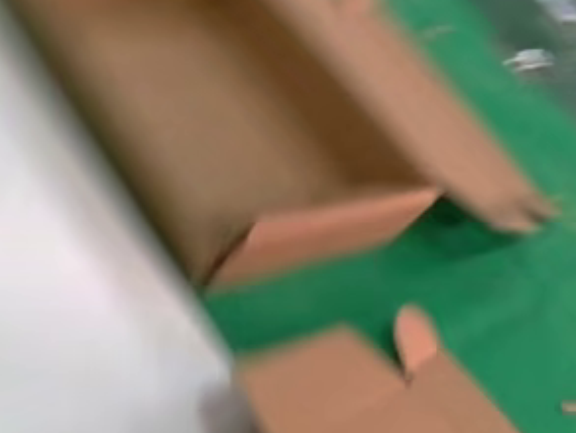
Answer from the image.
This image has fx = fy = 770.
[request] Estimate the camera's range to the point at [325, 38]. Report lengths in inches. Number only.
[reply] 23.2
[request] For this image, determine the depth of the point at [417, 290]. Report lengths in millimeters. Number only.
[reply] 517
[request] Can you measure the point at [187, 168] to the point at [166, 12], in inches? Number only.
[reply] 6.2
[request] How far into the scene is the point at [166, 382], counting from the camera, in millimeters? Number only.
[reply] 354
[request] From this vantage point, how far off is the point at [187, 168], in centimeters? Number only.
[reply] 48.8
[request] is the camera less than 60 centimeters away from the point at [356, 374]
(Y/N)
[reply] Y
